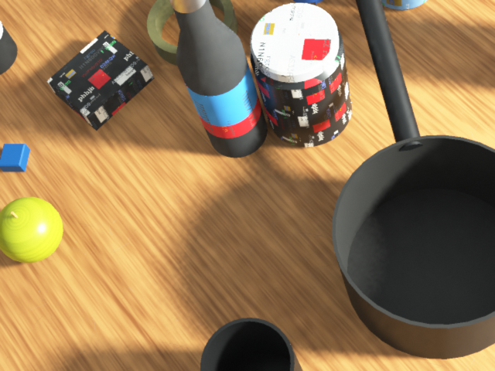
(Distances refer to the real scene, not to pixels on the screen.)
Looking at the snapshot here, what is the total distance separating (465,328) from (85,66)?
0.486 m

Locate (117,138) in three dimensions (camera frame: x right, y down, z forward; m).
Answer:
(-0.135, -0.049, 0.912)

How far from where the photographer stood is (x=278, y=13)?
78.5 cm

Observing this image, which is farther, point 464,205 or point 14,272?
point 14,272

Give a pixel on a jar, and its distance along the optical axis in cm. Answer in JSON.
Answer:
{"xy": [302, 74], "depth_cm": 75.5}

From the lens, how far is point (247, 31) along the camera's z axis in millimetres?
945

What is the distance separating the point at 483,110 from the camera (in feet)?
2.790

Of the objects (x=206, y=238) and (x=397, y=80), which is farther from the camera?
(x=206, y=238)

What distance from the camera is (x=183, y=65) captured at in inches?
29.70

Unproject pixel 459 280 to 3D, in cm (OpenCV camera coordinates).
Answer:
(18.7, 8.4, 77.4)

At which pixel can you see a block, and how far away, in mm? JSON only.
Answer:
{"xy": [14, 158], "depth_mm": 905}

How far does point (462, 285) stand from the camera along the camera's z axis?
77.1 cm

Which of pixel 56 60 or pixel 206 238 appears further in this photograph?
pixel 56 60

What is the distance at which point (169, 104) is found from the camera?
36.19 inches

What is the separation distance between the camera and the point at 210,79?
0.752 metres

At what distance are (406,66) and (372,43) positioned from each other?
0.123 metres

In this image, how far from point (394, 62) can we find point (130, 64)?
0.965 feet

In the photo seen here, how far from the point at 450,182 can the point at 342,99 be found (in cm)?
12.6

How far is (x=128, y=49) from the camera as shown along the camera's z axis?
92.7 centimetres
